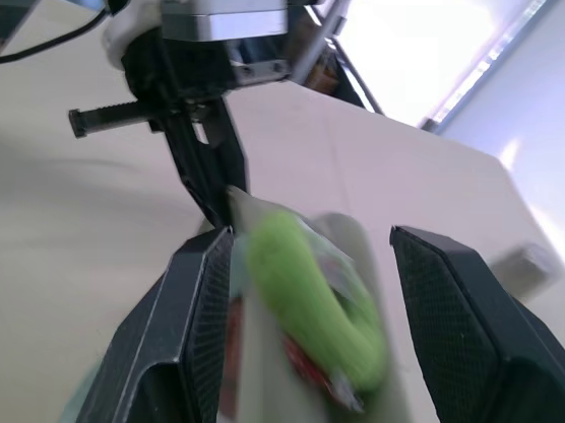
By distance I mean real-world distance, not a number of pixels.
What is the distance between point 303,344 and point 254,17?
11.6cm

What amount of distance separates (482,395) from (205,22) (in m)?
0.14

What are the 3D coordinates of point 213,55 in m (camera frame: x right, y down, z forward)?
(-0.030, -0.068, 0.175)

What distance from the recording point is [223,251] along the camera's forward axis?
0.09 metres

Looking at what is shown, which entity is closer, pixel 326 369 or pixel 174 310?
pixel 174 310

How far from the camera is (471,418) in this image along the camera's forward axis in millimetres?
65

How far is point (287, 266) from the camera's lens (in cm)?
12.3

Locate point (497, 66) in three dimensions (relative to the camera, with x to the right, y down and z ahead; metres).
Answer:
(0.560, -0.379, 1.058)

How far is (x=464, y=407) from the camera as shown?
2.63 inches

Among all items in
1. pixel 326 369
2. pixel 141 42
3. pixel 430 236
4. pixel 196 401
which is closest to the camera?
pixel 196 401

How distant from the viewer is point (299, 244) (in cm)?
12.6

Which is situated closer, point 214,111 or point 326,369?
point 326,369

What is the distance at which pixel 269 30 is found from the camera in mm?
154

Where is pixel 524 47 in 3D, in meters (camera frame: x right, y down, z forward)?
(0.598, -0.407, 1.003)

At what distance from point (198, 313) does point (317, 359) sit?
0.225ft

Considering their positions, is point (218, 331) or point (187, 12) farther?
point (187, 12)

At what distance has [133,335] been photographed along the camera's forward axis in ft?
0.20

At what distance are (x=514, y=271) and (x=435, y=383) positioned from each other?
412mm

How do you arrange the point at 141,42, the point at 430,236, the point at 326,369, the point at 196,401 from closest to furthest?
the point at 196,401 → the point at 430,236 → the point at 326,369 → the point at 141,42

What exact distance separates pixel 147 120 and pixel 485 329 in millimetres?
181

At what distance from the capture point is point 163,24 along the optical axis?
0.15 meters

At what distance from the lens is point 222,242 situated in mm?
91
